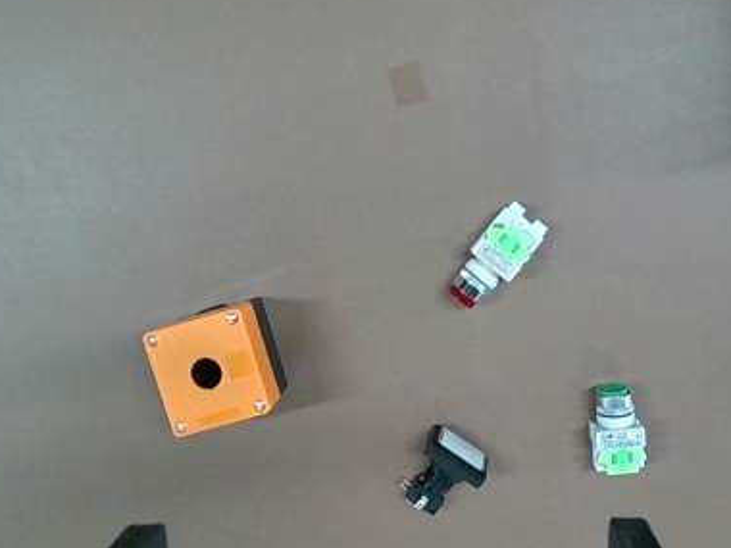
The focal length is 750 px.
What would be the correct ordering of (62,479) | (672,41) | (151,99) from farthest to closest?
(62,479)
(151,99)
(672,41)

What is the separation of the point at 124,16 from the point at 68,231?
16.8 cm

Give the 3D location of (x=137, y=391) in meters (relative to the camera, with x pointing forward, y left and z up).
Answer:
(0.602, 0.175, -0.091)

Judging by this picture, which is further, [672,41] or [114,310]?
[114,310]

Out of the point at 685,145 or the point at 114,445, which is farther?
the point at 114,445

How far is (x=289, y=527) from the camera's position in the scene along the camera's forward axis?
1.979 ft

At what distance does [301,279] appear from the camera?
579mm

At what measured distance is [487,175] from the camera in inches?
21.86

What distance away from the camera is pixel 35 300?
60.1 centimetres

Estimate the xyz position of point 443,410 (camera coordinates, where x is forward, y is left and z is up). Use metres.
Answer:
(0.580, -0.062, -0.106)

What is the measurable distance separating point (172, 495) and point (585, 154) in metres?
0.42

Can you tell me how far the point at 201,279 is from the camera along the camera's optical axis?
0.59m

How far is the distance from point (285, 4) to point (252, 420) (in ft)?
1.04

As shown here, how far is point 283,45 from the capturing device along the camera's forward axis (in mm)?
559

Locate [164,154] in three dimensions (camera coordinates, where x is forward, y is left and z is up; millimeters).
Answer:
(578, 150, 90)

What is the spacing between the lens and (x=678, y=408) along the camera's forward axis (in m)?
0.56

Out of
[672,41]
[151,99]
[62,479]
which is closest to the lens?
[672,41]

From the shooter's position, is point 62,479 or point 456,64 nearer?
point 456,64

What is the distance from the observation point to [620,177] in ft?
1.79

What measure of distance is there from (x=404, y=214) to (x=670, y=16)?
0.810 ft

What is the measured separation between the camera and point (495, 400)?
57.5cm

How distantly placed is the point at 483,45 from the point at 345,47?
0.10 m

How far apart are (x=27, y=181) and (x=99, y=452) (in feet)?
0.71
